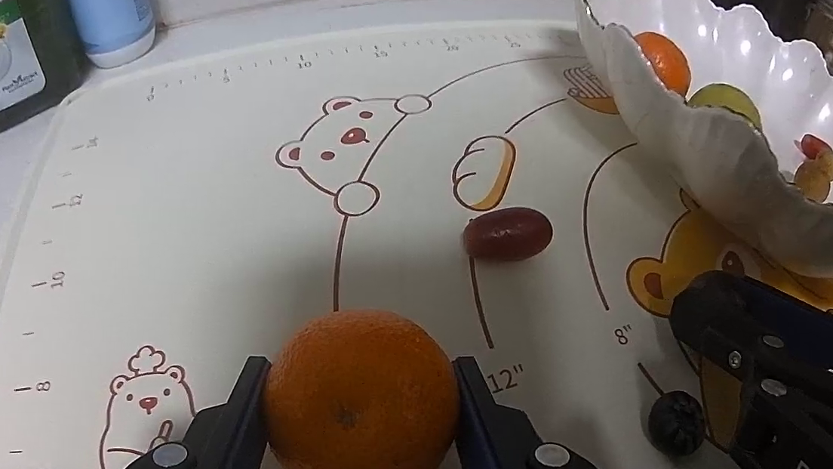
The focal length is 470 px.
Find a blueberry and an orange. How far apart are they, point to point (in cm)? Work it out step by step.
Blueberry: at (677, 416), depth ≈ 11.2 cm
Orange: at (358, 392), depth ≈ 9.4 cm
Difference in the image plane ≈ 10.0 cm
Depth difference = 11.2 - 9.4 = 1.8 cm
Straight-line distance = √(difference in the image plane² + depth difference²) = √(10.0² + 1.8²) = 10.2 cm
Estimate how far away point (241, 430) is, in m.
0.09
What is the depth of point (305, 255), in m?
0.17
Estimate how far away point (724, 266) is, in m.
0.17
